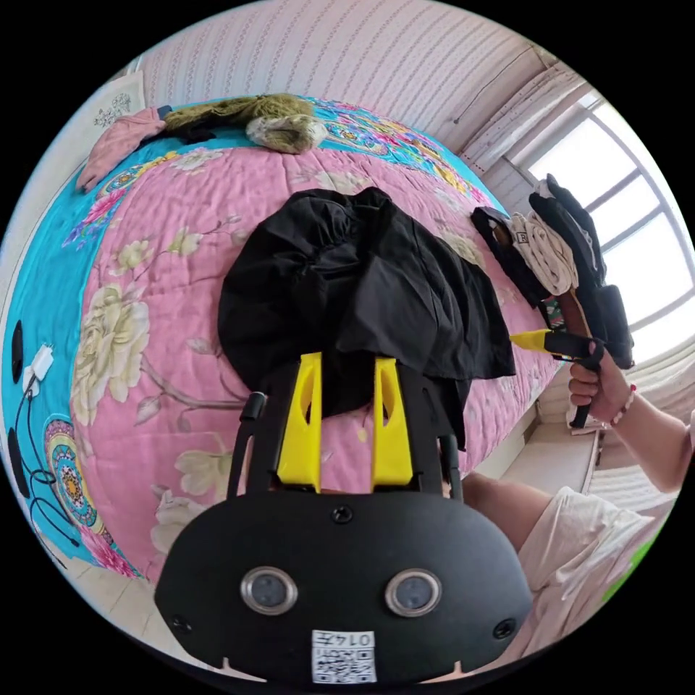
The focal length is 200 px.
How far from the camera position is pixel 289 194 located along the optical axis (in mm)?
268

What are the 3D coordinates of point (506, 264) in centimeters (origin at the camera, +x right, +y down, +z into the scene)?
(48.3, -27.9, 48.4)

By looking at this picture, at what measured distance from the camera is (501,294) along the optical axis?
1.391 feet

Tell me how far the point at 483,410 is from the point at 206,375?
1.266 ft

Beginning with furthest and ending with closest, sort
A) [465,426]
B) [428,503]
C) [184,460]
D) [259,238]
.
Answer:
[465,426] > [259,238] > [184,460] > [428,503]

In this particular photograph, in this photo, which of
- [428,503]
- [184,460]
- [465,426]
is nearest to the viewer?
[428,503]

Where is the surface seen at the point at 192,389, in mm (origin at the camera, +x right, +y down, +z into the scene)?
(-148, 33, 155)

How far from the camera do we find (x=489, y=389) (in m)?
0.307

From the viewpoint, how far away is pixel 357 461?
195 mm

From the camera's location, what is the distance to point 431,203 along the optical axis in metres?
0.437

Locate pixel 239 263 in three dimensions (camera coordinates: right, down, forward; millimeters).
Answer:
(-122, -100, 191)

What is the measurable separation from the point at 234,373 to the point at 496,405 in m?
0.406

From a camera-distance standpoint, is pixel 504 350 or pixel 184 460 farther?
pixel 504 350

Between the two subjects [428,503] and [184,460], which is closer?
[428,503]

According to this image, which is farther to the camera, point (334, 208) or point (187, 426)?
point (334, 208)

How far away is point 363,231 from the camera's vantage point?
0.261 meters

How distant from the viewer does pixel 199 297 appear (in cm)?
18.4

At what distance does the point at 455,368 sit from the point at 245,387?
258 mm

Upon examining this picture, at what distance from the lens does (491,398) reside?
30.3cm

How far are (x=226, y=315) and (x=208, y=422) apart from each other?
0.106 metres

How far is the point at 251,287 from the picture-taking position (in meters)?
0.193

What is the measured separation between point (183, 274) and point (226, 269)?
0.057 m

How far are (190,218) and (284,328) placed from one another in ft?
0.775
